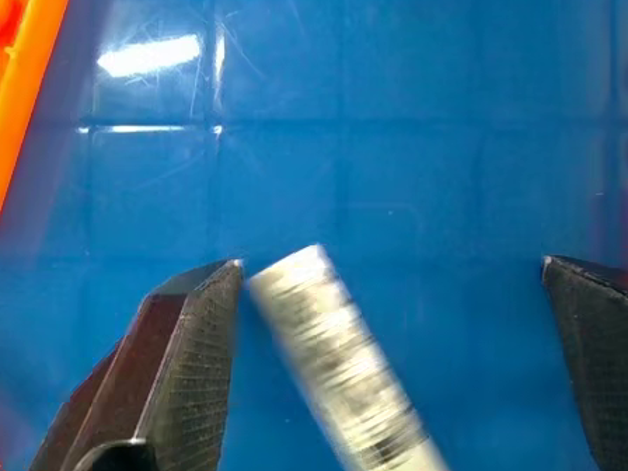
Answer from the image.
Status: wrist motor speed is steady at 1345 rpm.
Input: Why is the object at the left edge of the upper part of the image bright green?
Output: It is orange, not green.
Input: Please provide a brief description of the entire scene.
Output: Two dark, textured gripper fingers extend into view over a shiny surface. A blurred, pale elongated object with darker markings lies between them, nearer the left finger. Part of a brightly coloured object is visible in the upper left corner, and light reflects nearby.
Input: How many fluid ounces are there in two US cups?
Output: Two US cups contain 16 US fluid ounces.
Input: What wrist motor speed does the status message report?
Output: 1345 rpm
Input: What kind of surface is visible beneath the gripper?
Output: The surface is a glossy blue one with faint grid-like lines and some light scratches.
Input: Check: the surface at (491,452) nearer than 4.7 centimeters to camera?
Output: no
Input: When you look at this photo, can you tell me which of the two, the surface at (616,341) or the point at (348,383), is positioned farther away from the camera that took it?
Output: the point at (348,383)
